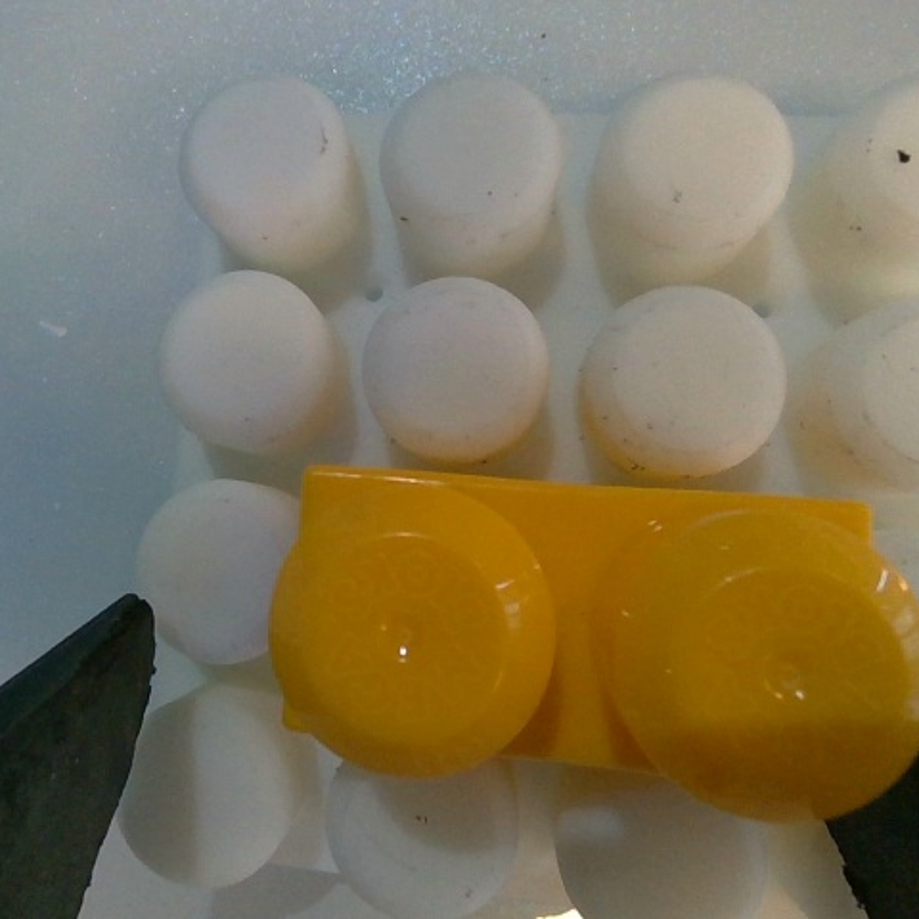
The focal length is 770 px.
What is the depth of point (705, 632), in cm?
6.5
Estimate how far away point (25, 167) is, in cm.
15.1
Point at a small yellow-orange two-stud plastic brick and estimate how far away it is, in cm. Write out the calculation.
Pixel: (596, 644)
Edges: (595, 766), (618, 489)
Span in pixels = sqrt((618 - 595)**2 + (766 - 489)**2) = 278 px
True span ~ 2.9 cm
Depth = focal length * true span / span in pixels = 770 * 2.9 / 278 = 8.0 cm
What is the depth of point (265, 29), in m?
0.147
